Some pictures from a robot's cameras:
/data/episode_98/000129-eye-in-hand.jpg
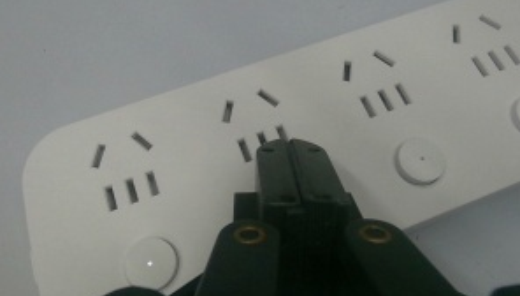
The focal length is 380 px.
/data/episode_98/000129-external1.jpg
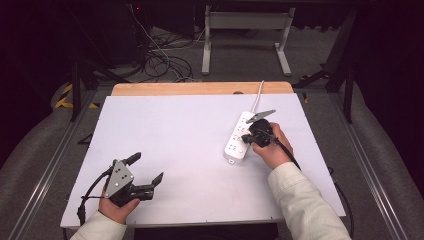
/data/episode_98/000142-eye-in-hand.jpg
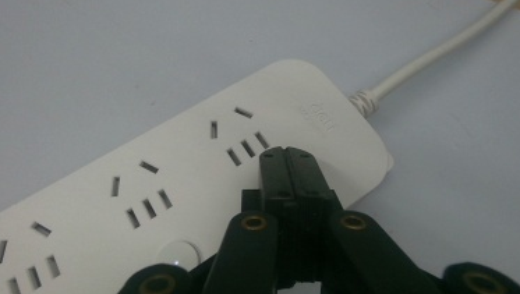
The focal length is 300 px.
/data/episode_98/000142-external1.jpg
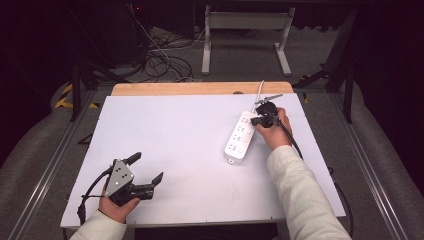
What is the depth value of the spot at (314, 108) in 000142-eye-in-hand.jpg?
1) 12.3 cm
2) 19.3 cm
1
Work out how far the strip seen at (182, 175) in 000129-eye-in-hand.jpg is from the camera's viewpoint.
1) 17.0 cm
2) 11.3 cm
2
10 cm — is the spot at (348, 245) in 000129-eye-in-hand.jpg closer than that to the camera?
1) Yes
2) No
1
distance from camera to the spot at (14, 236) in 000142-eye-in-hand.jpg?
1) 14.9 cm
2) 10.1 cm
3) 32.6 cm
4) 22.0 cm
2
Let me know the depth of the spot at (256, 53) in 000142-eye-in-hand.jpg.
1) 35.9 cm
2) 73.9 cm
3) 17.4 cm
3
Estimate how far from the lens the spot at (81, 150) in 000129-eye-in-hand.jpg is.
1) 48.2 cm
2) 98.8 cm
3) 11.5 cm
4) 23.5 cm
3
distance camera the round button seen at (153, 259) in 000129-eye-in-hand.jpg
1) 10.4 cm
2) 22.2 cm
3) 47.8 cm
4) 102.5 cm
1
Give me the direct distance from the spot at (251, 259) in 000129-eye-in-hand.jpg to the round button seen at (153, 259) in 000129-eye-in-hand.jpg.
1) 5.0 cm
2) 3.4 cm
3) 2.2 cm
1
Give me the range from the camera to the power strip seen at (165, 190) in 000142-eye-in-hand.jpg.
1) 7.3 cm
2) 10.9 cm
2
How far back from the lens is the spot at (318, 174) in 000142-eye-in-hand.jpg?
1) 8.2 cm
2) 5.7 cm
1
